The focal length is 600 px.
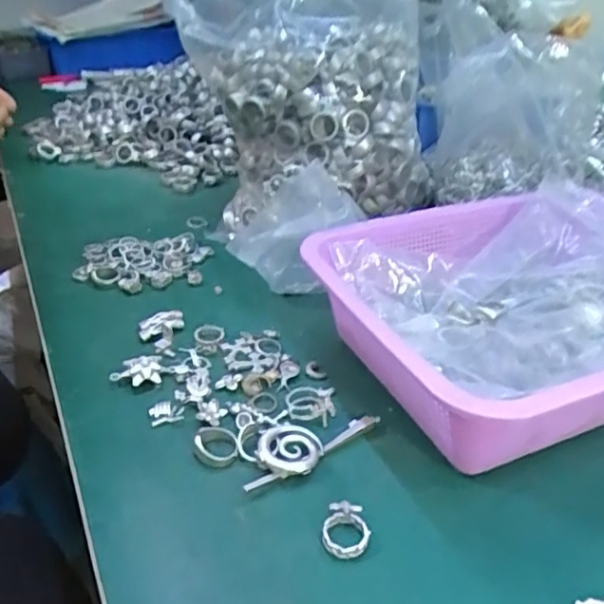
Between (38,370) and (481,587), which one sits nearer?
(481,587)

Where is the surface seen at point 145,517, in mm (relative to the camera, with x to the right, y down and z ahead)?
(-86, 118, 327)

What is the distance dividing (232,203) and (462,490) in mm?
379

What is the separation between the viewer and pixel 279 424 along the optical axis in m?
0.380

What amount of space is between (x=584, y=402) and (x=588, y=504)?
0.072 meters

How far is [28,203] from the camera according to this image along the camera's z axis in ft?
2.306

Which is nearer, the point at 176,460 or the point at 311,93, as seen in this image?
the point at 176,460

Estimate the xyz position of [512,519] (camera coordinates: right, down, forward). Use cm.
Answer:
(11.6, 12.0, 32.9)

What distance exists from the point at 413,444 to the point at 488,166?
1.038 ft

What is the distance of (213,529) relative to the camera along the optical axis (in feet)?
1.057

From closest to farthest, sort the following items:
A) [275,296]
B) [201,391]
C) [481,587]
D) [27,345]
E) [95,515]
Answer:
[481,587] < [95,515] < [201,391] < [275,296] < [27,345]

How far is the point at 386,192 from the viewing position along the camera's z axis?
570 mm

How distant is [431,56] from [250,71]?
276mm

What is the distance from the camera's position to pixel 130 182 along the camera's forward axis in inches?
29.85

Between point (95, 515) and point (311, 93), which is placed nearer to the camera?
point (95, 515)

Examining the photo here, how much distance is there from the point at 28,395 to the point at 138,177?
1.260 feet

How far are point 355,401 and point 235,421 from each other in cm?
8.3

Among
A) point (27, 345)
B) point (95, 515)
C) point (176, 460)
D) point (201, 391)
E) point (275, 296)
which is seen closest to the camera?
point (95, 515)

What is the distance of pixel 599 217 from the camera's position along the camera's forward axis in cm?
43.1

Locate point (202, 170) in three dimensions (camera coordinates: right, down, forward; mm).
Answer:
(-127, -169, 764)

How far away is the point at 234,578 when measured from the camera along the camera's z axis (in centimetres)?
30.2

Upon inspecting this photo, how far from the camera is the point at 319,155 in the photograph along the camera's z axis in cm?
53.6

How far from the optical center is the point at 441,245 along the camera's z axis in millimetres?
484
